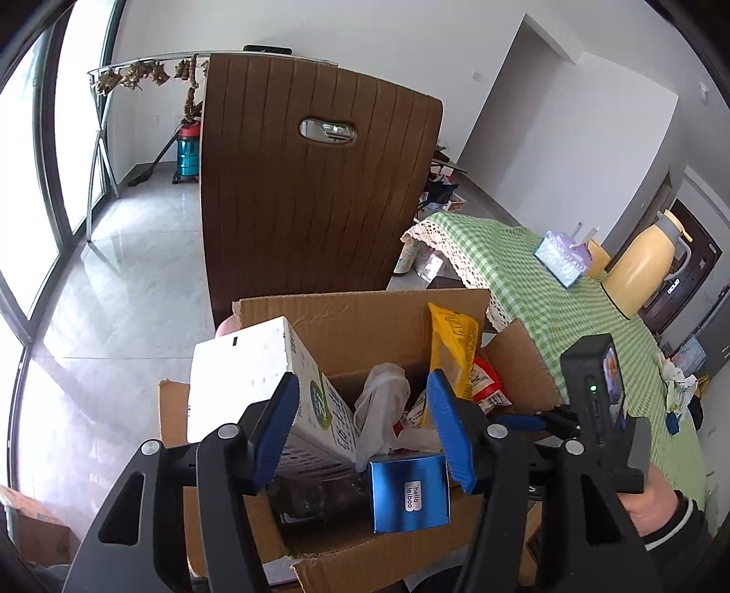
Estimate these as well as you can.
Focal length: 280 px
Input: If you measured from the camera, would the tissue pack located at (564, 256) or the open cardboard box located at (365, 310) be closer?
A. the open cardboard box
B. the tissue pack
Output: A.
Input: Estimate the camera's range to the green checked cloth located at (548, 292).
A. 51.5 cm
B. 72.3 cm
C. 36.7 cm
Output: C.
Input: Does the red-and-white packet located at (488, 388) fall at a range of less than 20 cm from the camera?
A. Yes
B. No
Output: B.
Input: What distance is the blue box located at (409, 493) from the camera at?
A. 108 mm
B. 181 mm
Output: B.
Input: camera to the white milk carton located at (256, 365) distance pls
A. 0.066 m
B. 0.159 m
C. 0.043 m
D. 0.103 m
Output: B.
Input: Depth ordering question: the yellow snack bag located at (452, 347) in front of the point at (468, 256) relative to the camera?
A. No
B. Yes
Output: B.
